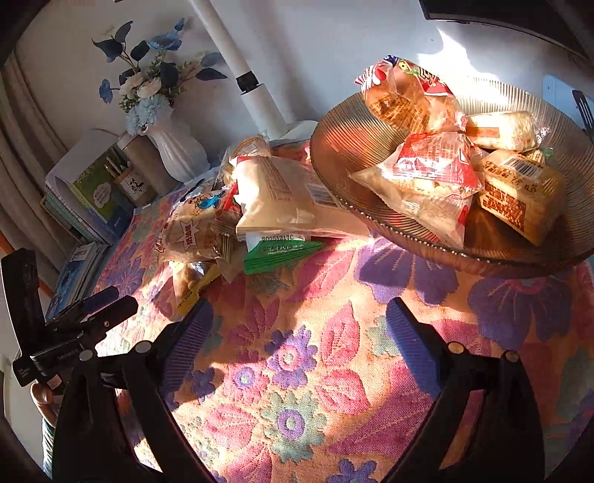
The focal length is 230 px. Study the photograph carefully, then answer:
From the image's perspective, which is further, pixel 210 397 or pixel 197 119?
pixel 197 119

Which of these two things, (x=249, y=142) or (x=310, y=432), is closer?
(x=310, y=432)

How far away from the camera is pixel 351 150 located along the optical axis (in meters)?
0.209

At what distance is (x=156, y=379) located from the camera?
5.8 centimetres

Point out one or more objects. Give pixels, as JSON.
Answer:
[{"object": "ribbed amber glass bowl", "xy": [345, 149]}]

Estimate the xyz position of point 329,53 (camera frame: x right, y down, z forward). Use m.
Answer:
(0.059, -0.334, 0.312)

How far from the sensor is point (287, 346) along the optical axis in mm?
151

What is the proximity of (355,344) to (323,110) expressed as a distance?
425 mm

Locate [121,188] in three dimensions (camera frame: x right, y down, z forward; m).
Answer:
(-0.485, -0.137, 0.488)

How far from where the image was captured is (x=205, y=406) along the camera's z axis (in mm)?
135

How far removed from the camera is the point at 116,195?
0.496 metres

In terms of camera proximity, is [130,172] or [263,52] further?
[130,172]

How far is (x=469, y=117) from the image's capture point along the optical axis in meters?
0.150

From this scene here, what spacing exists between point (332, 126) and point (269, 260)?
0.453 ft

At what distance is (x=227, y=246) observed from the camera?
0.626 feet

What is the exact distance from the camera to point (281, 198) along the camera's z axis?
5.99 inches

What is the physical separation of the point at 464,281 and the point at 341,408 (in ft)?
0.376

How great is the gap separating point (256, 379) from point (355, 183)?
0.551 feet
